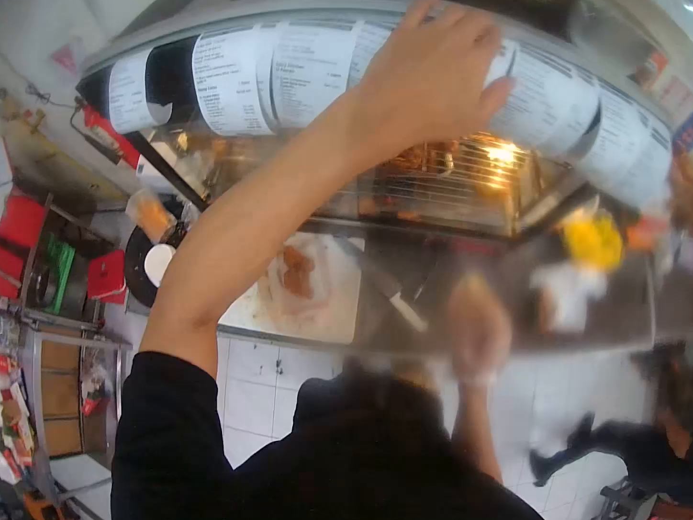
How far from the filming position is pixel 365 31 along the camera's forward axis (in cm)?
21.5

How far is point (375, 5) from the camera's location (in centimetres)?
20.6

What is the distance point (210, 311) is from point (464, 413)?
346mm

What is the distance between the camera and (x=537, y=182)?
0.581 m

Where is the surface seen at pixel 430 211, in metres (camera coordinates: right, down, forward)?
(0.209, -0.123, 0.714)

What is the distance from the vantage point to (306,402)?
65.0 cm

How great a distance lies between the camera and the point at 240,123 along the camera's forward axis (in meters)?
0.295

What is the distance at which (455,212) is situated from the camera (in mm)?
701

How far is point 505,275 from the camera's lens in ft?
2.396

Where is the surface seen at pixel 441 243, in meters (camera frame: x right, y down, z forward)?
(0.246, -0.043, 0.735)

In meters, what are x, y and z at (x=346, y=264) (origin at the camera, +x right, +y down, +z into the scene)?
(-0.001, 0.013, 0.822)

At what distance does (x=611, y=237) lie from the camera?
70.8 centimetres

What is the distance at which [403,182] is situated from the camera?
708mm
